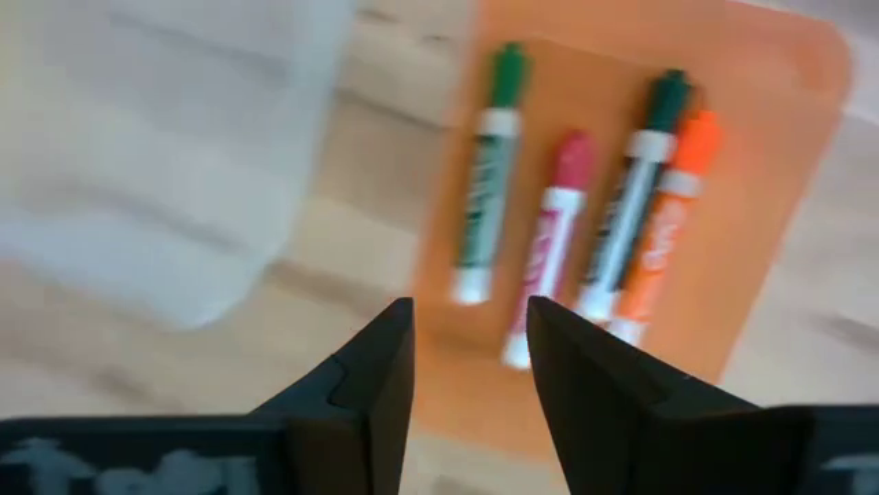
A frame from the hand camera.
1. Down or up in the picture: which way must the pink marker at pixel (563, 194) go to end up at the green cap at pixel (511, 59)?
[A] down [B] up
B
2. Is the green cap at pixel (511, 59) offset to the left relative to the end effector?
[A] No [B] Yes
A
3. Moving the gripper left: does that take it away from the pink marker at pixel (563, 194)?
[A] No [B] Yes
B
